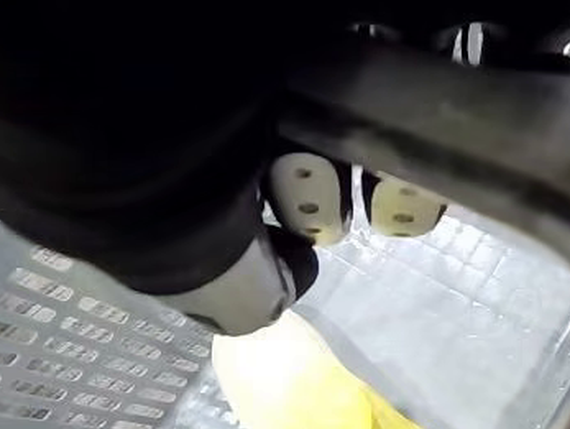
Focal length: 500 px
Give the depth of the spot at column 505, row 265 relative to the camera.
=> 12.8in
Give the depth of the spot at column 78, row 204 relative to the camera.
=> 2.6in
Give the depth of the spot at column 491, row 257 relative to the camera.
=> 12.9in
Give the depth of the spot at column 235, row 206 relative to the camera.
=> 3.1in
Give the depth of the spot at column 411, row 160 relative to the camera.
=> 2.6in
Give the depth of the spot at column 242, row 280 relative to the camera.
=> 3.8in
